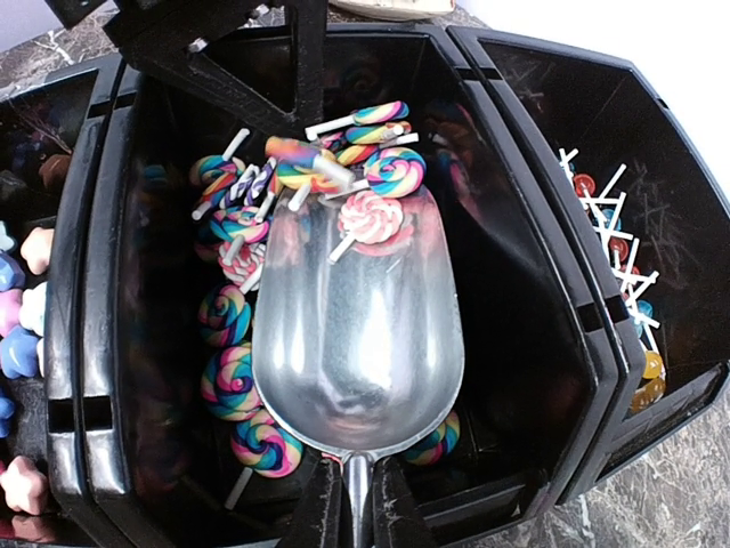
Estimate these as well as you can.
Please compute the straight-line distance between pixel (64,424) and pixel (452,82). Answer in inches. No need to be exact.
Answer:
Roughly 6 inches
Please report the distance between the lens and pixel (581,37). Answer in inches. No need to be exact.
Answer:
Roughly 15 inches
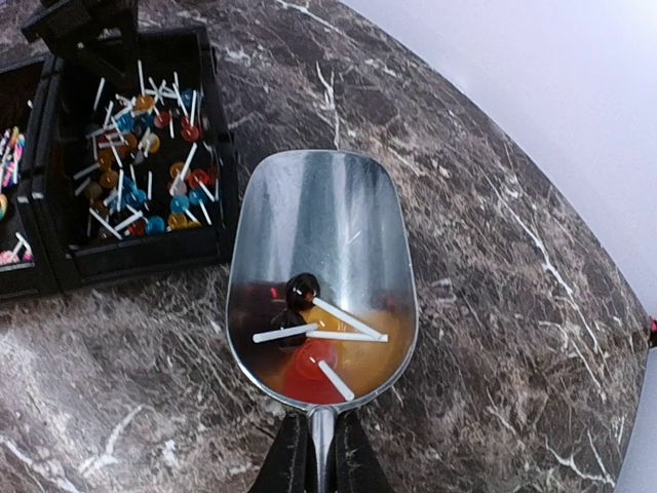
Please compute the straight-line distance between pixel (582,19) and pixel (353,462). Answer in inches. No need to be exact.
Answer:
Roughly 20 inches
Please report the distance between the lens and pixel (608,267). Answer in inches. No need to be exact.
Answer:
Roughly 16 inches
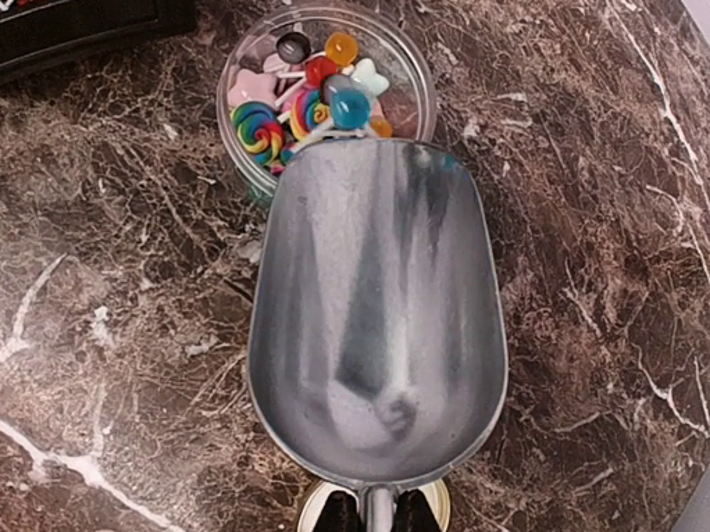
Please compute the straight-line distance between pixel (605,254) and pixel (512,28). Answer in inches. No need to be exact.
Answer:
Roughly 6 inches
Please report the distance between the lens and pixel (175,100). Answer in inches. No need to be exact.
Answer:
Roughly 8 inches
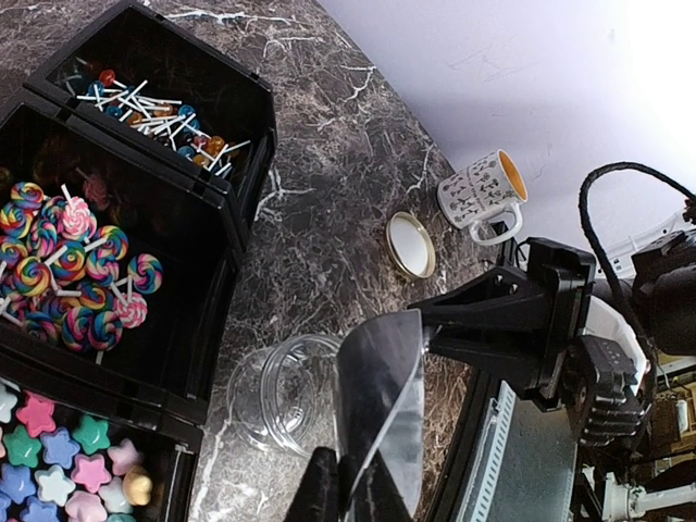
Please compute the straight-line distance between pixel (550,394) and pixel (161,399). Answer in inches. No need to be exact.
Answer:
Roughly 8 inches
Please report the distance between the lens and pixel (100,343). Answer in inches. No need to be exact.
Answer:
Roughly 7 inches
